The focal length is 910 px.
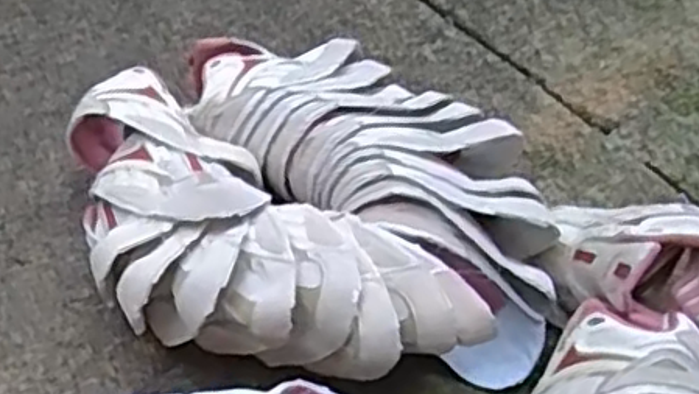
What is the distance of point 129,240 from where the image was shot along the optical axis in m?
0.82

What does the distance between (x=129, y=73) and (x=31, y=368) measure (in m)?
0.33

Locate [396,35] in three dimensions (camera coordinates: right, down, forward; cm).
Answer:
(6.5, -22.5, 127.2)

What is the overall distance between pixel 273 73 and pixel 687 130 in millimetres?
552

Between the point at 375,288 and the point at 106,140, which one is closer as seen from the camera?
the point at 375,288

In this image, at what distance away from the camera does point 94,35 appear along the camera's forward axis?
1246 mm

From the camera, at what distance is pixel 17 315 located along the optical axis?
3.124 ft

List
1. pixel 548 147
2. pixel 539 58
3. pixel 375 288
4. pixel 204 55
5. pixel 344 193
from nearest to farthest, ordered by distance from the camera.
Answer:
pixel 375 288
pixel 344 193
pixel 204 55
pixel 548 147
pixel 539 58

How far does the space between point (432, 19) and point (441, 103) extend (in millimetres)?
281

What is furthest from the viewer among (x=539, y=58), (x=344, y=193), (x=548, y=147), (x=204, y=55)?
(x=539, y=58)

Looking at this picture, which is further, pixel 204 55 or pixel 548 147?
pixel 548 147

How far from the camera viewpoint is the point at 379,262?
841 millimetres

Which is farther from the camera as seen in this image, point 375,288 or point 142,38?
point 142,38

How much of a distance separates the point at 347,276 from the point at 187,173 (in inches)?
8.26

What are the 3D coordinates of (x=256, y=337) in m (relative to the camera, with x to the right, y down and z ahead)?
(-0.084, 0.126, 0.816)

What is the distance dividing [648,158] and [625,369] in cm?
47.4

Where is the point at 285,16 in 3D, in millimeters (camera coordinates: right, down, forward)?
(-91, -255, 1289)

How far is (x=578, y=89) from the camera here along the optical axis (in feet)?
4.02

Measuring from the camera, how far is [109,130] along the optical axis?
1.04 meters

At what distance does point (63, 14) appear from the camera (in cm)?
126.1

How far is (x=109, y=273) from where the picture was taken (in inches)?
31.79

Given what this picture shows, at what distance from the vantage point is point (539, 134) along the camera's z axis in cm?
115.8

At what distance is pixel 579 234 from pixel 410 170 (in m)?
0.18
